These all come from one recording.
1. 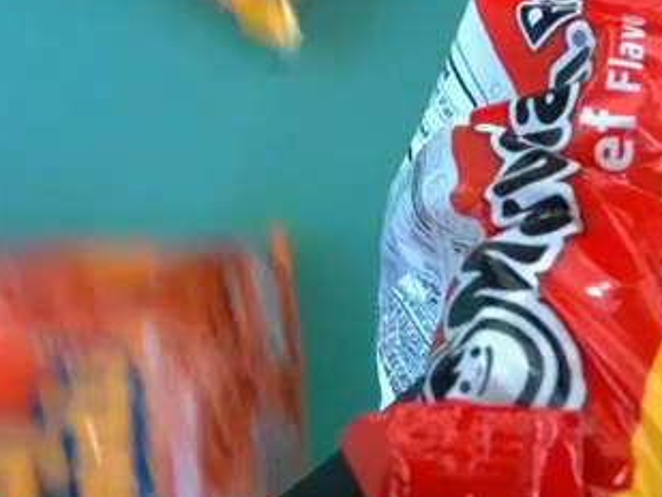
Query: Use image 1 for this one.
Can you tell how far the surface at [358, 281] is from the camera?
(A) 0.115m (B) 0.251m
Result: B
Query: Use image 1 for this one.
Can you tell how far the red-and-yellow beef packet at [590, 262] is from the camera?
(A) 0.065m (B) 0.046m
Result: A
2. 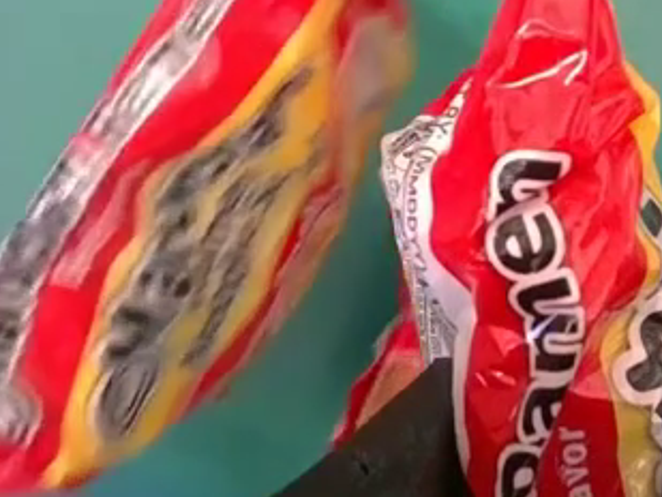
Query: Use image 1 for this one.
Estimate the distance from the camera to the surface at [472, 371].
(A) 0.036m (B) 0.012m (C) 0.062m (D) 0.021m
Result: C
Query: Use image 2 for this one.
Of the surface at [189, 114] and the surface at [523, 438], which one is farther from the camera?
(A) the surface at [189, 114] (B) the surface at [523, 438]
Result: A
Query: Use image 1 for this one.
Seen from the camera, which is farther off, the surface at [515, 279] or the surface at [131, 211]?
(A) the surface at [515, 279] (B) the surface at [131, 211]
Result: B
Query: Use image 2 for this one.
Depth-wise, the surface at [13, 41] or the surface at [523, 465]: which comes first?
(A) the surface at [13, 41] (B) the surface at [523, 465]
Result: B
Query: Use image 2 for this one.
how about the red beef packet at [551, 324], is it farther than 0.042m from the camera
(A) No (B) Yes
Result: B
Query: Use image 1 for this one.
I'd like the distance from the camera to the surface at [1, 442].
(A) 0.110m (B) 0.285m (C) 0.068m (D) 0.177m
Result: D
